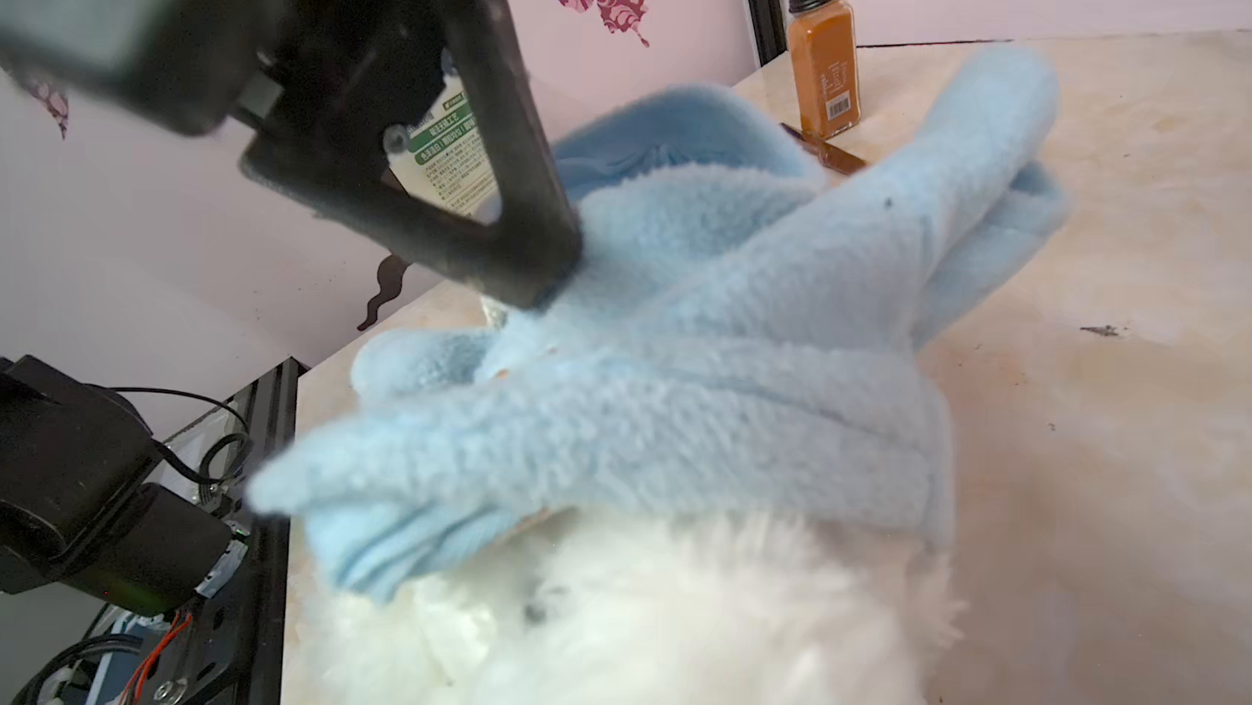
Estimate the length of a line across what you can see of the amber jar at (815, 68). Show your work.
Actual size ≈ 5.1 cm
Opposite edges: (793, 70), (856, 65)
Apparent size = sqrt((856 - 793)^2 + (70 - 65)^2) = 63 px
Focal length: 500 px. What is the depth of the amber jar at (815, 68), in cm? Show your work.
Depth = focal length * actual size / apparent size = 500 * 5.1 / 63 = 40.5 cm
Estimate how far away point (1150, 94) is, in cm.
32.8
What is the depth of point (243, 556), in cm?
32.9
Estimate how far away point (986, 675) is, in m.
0.161
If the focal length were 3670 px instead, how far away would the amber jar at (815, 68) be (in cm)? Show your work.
Depth = focal length * actual size / apparent size = 3670 * 5.1 / 63 = 297.1 cm
